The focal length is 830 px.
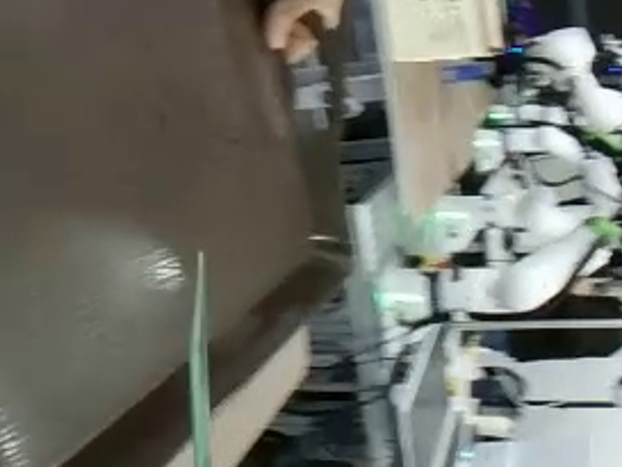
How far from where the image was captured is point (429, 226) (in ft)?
8.69

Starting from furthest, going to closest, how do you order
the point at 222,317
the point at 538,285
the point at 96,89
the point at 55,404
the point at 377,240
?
1. the point at 377,240
2. the point at 538,285
3. the point at 222,317
4. the point at 96,89
5. the point at 55,404

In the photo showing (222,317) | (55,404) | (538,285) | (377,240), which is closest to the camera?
(55,404)

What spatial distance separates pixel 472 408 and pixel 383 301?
991 millimetres

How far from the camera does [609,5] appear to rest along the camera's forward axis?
16.720 feet

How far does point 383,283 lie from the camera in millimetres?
2027

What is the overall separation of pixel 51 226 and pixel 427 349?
1.91 metres

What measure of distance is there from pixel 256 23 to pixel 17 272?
0.964 feet

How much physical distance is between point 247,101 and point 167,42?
0.09 m

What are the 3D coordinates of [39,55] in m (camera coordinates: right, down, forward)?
(-0.125, -0.087, 0.368)

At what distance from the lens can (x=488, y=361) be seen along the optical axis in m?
3.38

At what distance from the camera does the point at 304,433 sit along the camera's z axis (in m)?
2.11

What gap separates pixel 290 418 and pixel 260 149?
1.63 meters

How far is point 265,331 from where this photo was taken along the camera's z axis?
48.4 centimetres

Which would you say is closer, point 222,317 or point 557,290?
point 222,317

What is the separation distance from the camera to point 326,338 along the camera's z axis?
6.738 feet

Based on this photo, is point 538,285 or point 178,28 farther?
point 538,285

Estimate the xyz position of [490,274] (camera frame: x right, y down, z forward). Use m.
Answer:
(0.440, 0.092, 1.977)

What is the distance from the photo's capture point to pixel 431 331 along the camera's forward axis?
7.451ft

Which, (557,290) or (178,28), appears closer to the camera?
(178,28)

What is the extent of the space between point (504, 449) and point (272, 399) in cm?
163.9

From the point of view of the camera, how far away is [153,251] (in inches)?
17.04

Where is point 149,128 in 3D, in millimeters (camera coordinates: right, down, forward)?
(-88, -59, 448)
